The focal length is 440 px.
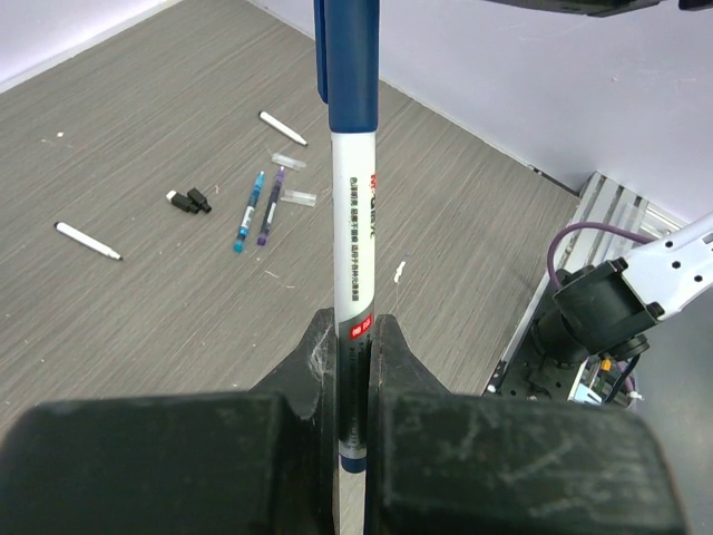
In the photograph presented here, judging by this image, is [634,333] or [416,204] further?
[416,204]

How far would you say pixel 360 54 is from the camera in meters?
0.09

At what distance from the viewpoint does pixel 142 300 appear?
457 mm

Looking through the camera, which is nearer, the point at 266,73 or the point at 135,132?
the point at 135,132

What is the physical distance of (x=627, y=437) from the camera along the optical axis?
3.5 centimetres

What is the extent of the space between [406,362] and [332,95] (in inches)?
2.34

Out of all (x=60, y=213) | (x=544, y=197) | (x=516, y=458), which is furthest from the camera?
(x=544, y=197)

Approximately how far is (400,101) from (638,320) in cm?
46.4

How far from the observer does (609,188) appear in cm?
65.8

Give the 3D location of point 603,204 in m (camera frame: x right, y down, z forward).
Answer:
(0.364, -0.096, 0.639)

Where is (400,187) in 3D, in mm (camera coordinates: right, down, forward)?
(59, -110, 591)

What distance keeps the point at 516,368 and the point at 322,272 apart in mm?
243

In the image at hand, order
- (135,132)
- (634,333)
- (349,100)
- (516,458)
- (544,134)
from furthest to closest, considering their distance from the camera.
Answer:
(544,134) > (135,132) > (634,333) > (349,100) > (516,458)

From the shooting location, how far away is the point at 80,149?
1.756 ft

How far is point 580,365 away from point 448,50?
0.49m

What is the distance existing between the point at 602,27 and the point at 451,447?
65.9 centimetres

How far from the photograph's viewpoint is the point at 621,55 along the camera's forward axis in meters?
0.54

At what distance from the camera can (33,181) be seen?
50.4 centimetres

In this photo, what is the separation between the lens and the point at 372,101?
0.09 meters

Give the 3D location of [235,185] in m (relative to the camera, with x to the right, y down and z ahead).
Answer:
(-0.152, -0.105, 0.548)

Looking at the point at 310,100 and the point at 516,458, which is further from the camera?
the point at 310,100

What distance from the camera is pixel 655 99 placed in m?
0.56

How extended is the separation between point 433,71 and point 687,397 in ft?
1.88
